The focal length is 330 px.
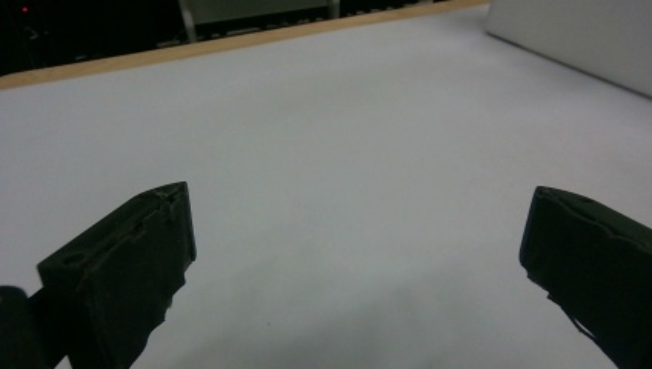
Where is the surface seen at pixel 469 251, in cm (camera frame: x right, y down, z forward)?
(8.3, 3.8, 19.0)

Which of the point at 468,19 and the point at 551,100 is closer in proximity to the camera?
the point at 551,100

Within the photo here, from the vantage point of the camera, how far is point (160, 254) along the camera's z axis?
0.239 ft

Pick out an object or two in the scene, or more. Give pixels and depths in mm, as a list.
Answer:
- tray wall (577, 39): 350 mm

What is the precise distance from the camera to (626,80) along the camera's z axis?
1.077 feet

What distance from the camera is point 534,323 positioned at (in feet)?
0.53

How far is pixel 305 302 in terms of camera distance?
166 mm

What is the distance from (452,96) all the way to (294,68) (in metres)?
0.17

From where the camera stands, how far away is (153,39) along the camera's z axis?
145.5 cm

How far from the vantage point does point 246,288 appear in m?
0.17

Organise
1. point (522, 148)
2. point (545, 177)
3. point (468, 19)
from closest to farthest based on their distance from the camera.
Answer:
point (545, 177) → point (522, 148) → point (468, 19)

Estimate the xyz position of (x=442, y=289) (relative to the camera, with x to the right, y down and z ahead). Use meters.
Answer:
(0.061, 0.055, 0.172)

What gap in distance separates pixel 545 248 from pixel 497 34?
436 millimetres

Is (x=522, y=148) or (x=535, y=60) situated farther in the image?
(x=535, y=60)

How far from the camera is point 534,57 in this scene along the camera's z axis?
1.275ft

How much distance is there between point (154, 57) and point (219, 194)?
0.30 metres

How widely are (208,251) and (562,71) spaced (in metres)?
0.40

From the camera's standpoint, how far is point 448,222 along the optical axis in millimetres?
205
